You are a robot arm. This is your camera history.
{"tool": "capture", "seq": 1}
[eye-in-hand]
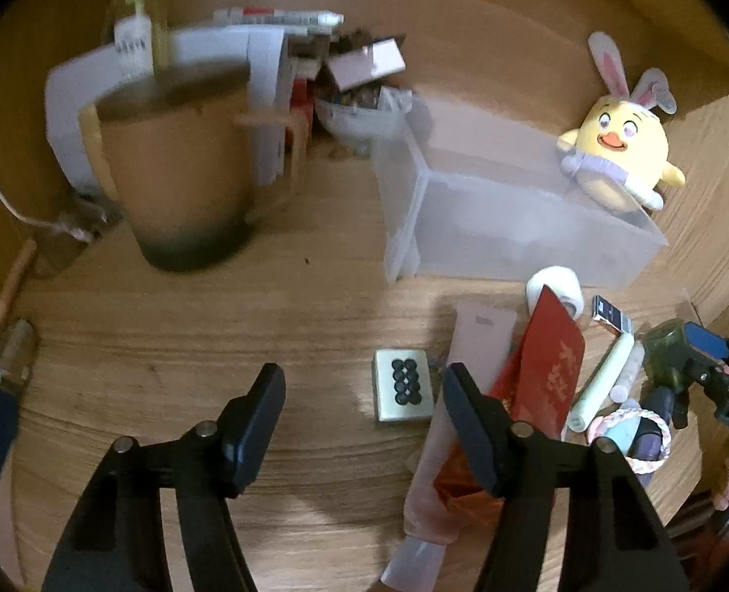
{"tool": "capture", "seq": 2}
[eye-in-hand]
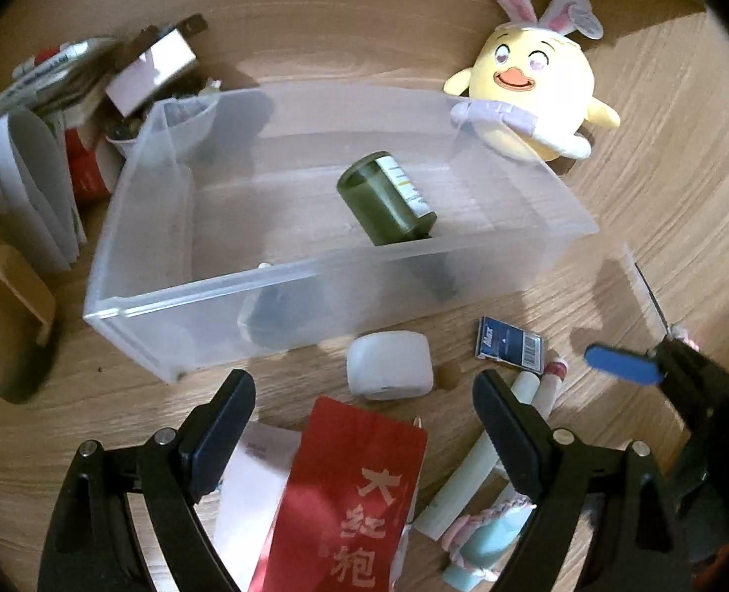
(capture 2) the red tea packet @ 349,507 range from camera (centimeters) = 10
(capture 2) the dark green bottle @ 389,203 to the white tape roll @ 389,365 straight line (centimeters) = 9
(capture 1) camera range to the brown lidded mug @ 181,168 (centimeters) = 12
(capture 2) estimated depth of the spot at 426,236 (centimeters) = 17
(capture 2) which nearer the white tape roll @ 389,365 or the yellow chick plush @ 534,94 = white tape roll
